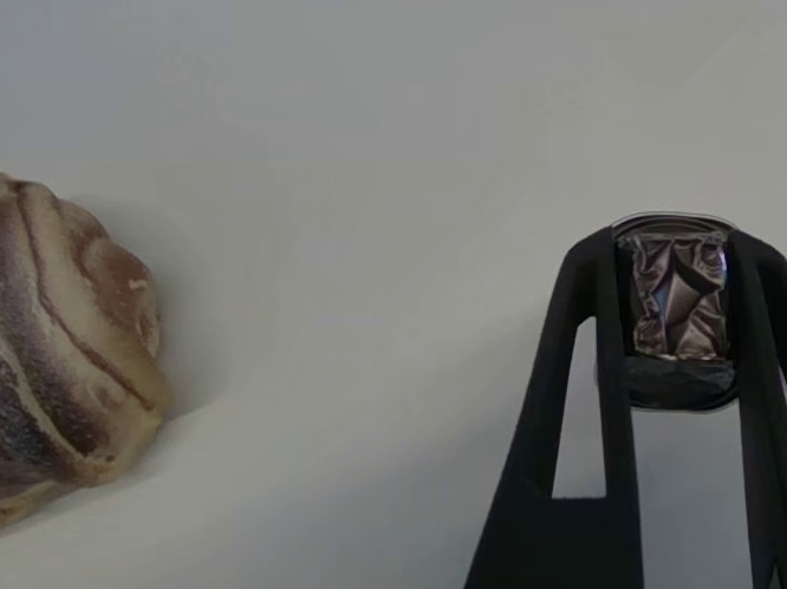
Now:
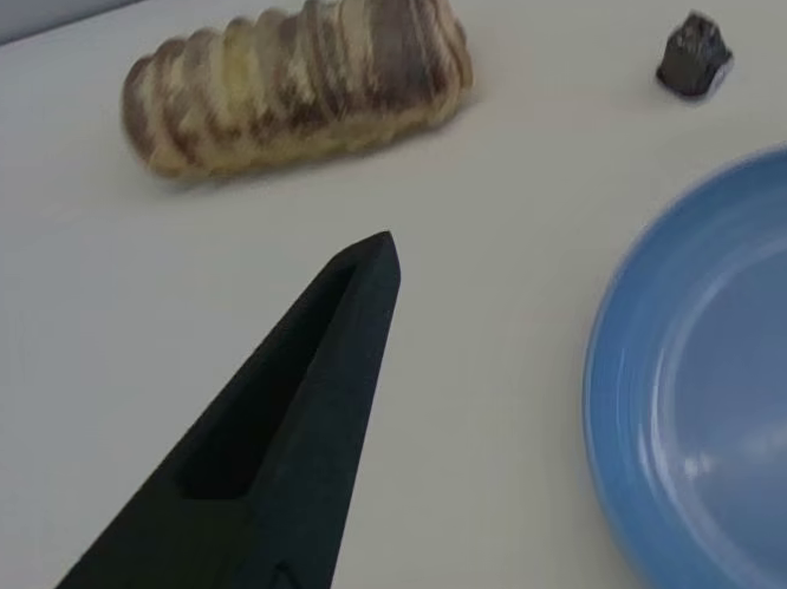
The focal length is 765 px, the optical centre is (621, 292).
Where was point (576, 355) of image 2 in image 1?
out of view
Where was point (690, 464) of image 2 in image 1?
out of view
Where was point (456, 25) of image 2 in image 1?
[110, 280]
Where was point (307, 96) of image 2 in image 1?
out of view
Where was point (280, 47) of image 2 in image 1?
out of view
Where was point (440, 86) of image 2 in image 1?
[89, 437]
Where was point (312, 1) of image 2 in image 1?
out of view
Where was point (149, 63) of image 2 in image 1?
out of view
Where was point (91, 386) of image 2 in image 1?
out of view
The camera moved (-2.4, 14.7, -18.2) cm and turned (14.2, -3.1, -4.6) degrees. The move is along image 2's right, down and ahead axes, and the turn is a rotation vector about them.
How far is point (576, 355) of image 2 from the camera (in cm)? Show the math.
Match in image 1: out of view, so can't triangulate
Depth by eye ≈ 30.2 cm
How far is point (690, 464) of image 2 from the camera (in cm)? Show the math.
Match in image 1: out of view, so can't triangulate
Depth by eye ≈ 27.6 cm
